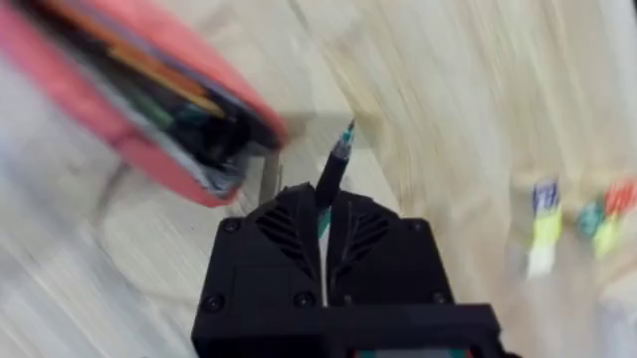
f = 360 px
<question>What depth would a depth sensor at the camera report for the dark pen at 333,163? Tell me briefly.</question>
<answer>Estimated at 20.1 cm.</answer>
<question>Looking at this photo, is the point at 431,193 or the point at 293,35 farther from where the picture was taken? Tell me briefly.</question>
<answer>the point at 431,193</answer>
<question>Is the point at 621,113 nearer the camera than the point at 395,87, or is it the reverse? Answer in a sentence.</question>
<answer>The nearer one is the point at 395,87.</answer>
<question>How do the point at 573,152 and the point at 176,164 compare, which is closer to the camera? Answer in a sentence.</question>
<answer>The nearer one is the point at 176,164.</answer>
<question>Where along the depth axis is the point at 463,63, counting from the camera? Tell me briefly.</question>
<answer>Depth: 33.6 cm.</answer>
